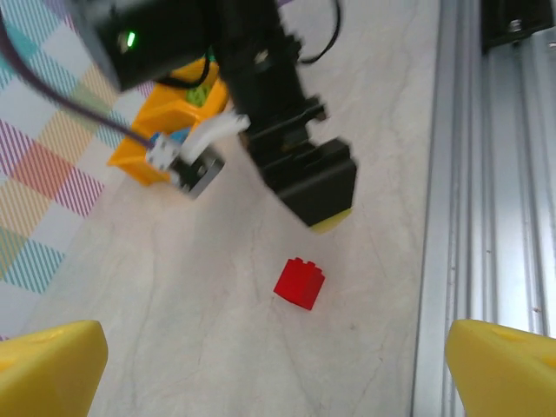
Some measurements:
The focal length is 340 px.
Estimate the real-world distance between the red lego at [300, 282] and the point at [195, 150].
About 0.170 meters, straight-line.
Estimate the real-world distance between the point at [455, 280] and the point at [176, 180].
About 0.247 meters, straight-line.
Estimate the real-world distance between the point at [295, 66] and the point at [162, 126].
About 0.492 meters, straight-line.
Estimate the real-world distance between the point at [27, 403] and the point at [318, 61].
About 0.608 meters, straight-line.
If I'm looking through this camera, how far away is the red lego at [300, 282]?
The depth is 0.338 meters.
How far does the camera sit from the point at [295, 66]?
The point at [295, 66] sits about 0.240 meters away.
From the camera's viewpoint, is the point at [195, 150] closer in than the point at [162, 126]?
yes
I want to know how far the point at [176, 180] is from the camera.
0.251 meters from the camera.
